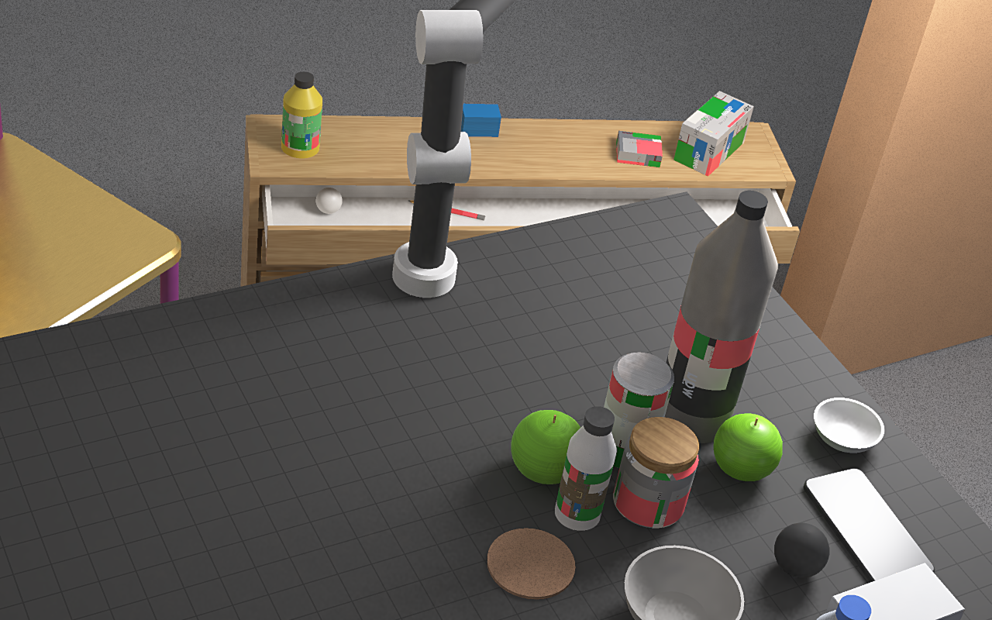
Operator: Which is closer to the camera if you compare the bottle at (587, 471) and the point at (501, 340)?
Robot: The bottle at (587, 471)
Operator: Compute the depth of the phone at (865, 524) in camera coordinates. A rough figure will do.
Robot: 1.8 m
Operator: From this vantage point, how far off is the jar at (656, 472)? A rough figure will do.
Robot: 1.7 m
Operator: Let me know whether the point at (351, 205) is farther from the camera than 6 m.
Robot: No
